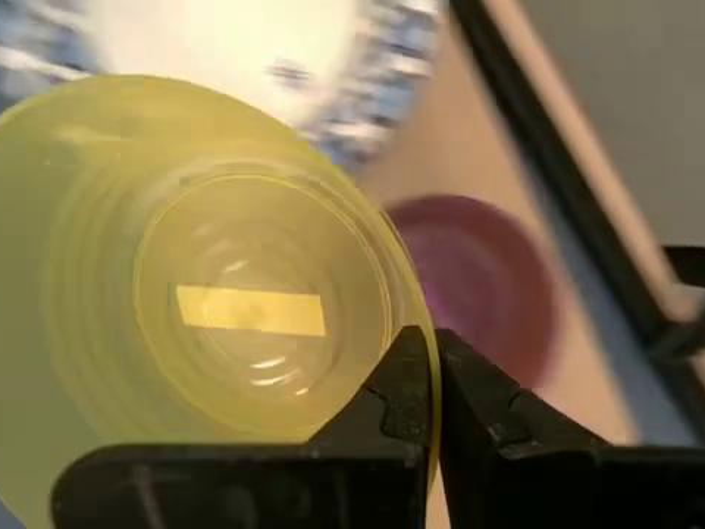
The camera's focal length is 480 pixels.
Q: Estimate the distance from the camera to the surface at x=27, y=463. Measure in millimeters.
A: Approx. 138 mm
Q: The surface at x=392, y=193 vs the surface at x=159, y=385: how much deeper into the scene is the first in millimeters?
A: Approx. 116 mm
Q: How do the surface at x=536, y=350 and the surface at x=72, y=494 compare, which is closer to the camera?
A: The surface at x=72, y=494
Q: What distance separates the surface at x=276, y=71 from the camera in millimeters?
A: Approx. 224 mm
Q: What's the distance to the surface at x=469, y=444 from the camera position in millimeters?
A: Approx. 70 mm
Q: Please compute the straight-line distance between the surface at x=27, y=463 and the surface at x=276, y=71. Measure in millimeters.
A: Approx. 178 mm
Q: Estimate the true distance between the surface at x=536, y=350 and the surface at x=469, y=444. Measure in millimeters.
A: Approx. 195 mm
